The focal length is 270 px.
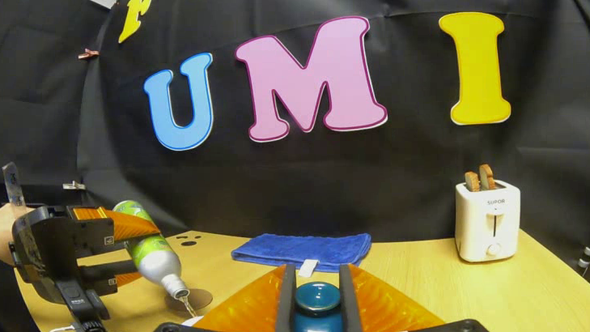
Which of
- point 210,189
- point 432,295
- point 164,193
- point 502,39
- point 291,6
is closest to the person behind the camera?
point 432,295

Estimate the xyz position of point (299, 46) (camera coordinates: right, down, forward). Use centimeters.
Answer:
(0.6, -37.1, 64.7)

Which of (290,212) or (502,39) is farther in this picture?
(290,212)

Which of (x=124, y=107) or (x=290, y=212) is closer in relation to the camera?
(x=290, y=212)

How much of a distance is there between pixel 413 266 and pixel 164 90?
101.3 centimetres

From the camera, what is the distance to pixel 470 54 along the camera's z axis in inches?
17.92

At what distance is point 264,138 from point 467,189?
55.0 cm

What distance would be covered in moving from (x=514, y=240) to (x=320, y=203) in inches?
19.95

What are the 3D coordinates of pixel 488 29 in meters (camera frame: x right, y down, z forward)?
(0.466, -0.376, 0.415)

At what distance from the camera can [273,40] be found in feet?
2.210

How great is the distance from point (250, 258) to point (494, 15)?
986 mm

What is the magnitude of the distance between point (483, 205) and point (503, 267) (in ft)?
0.524

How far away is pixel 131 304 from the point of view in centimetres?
39.1

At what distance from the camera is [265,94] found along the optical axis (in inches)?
27.79

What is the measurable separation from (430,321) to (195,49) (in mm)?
988

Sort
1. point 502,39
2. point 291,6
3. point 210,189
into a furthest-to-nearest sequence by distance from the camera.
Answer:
point 210,189 → point 291,6 → point 502,39

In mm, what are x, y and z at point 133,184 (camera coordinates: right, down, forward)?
(-738, 101, 1014)

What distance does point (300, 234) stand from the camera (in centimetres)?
76.7

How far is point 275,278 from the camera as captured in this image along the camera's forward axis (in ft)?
0.418

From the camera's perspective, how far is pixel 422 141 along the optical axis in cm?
56.3

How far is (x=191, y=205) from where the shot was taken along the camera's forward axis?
91.2cm

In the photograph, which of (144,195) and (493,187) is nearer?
(493,187)

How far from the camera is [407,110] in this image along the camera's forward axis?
560 millimetres
